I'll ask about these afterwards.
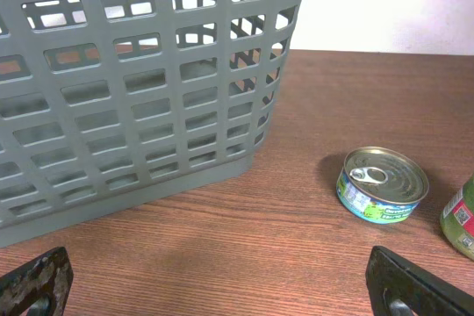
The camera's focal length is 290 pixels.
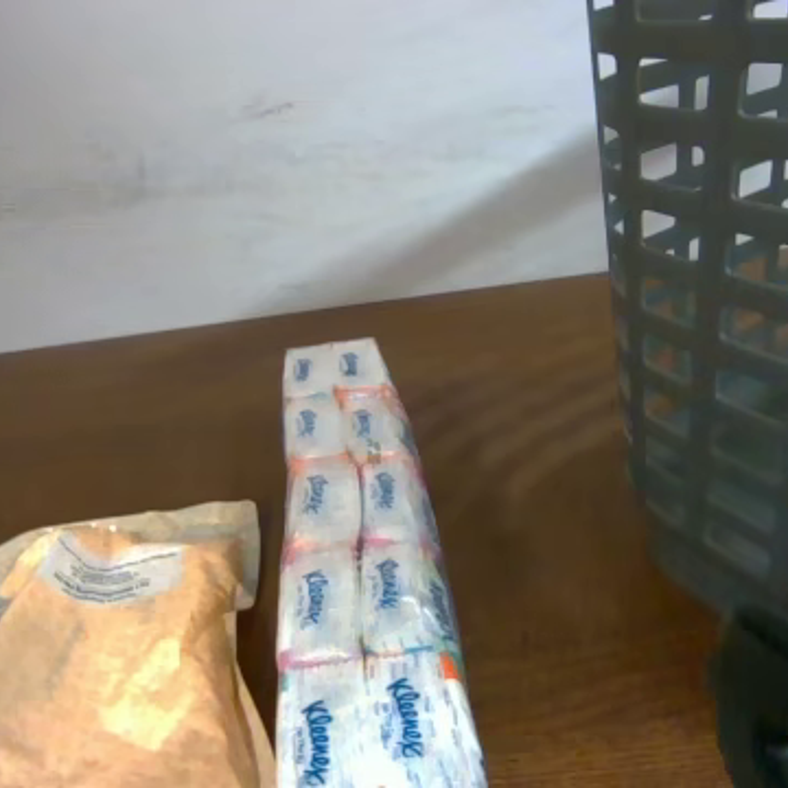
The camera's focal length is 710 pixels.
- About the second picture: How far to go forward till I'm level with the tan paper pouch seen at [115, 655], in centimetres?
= 14.6
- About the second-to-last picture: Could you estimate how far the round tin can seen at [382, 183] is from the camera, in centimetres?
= 26.4
